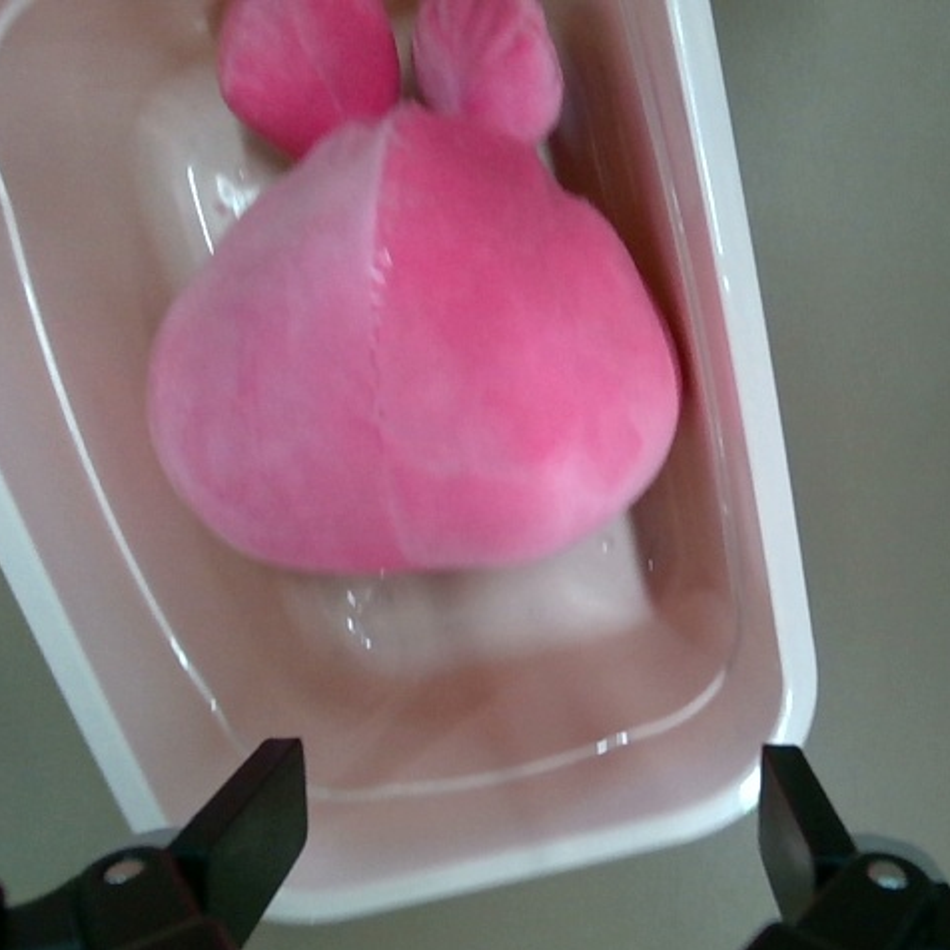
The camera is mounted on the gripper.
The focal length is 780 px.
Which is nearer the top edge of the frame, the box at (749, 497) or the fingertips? The box at (749, 497) is nearer the top of the frame than the fingertips.
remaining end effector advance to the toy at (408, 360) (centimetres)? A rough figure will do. The toy at (408, 360): 7 cm.
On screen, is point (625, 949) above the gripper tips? Nope.
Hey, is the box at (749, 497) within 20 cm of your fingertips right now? Yep.
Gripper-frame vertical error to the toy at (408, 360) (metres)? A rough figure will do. It's 0.09 m up.
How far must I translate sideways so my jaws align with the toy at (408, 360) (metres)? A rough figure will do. My estimate is 0.04 m left.
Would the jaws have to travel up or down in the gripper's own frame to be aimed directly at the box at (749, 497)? You'd move up.
